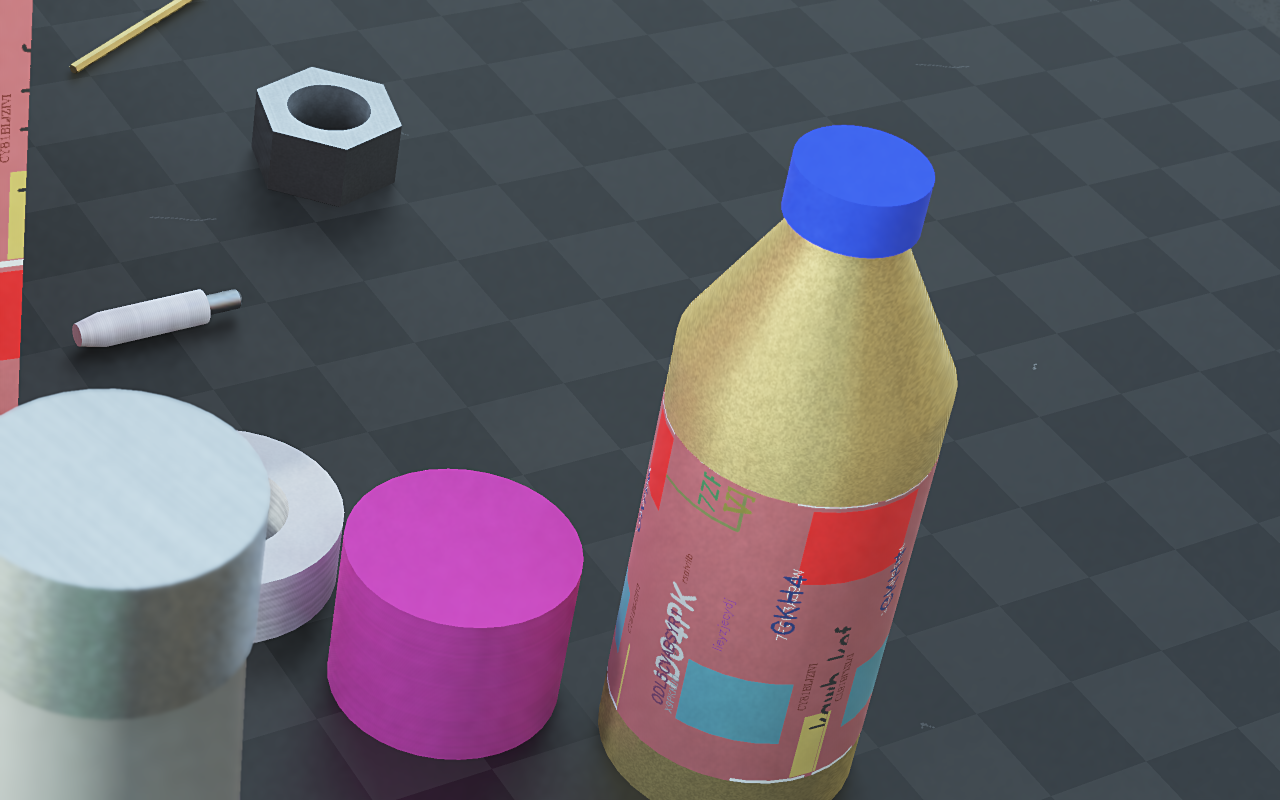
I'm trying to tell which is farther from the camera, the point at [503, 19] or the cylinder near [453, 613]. The point at [503, 19] is further.
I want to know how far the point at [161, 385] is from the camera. I'd estimate 30.7 inches.
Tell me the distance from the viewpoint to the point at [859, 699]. Somewhere near 26.6 inches.
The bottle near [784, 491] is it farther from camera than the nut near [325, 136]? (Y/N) N
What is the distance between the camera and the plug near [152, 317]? The camera is 31.0 inches from the plug near [152, 317].
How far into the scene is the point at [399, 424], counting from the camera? Looks like 30.8 inches.
